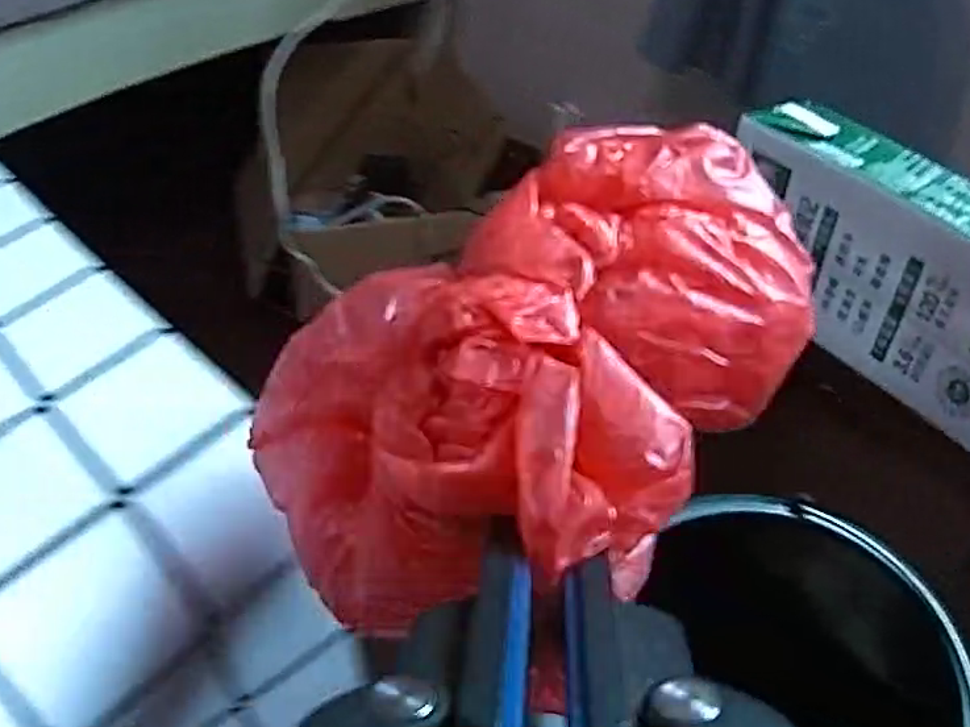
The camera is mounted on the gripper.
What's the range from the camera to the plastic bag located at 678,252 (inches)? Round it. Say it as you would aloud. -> Five inches.
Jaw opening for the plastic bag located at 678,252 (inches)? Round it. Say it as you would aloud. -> Two inches.
